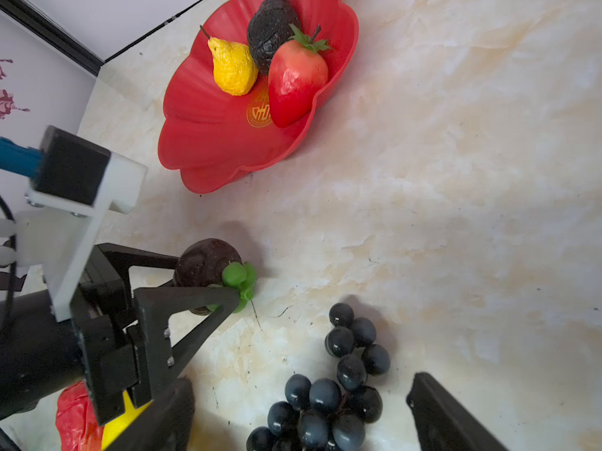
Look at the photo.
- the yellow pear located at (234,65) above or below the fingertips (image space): above
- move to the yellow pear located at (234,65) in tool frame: 7.9 cm left, 10.9 cm up, 29.4 cm forward
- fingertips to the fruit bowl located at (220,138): 10.5 cm left, 3.5 cm up, 29.7 cm forward
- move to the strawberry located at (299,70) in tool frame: 0.4 cm left, 10.1 cm up, 21.9 cm forward
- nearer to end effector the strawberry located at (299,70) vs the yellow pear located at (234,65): the strawberry
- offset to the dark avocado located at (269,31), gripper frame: 3.5 cm left, 13.5 cm up, 26.8 cm forward
